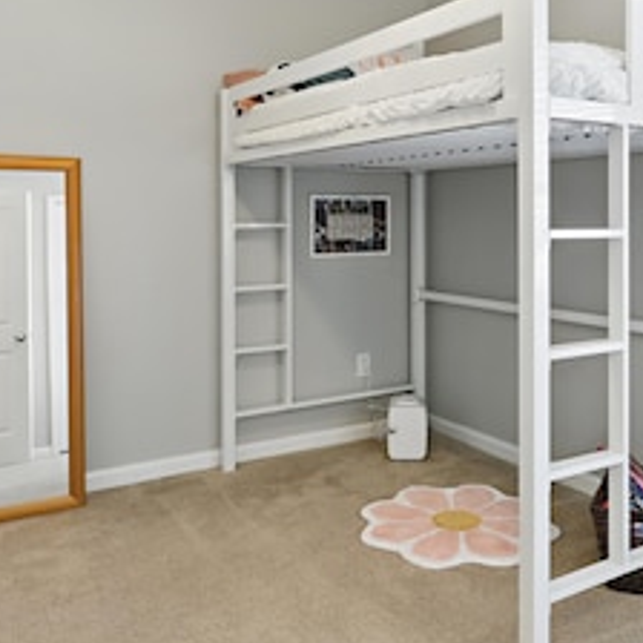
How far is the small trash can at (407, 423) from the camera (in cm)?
366.4
